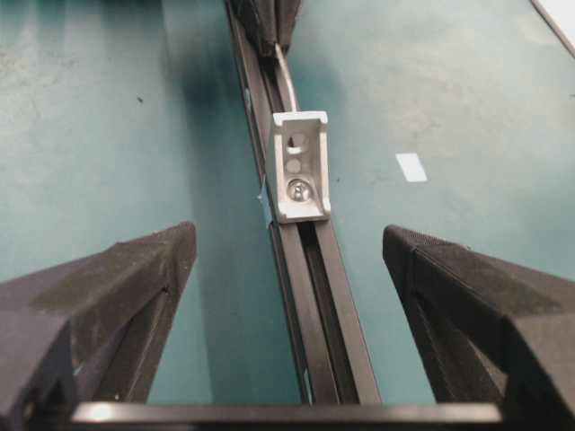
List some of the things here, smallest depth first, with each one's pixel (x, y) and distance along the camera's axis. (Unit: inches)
black aluminum extrusion rail: [332, 362], 6.8 in
silver metal corner bracket: [296, 164], 8.2 in
white paper piece: [413, 171], 10.9 in

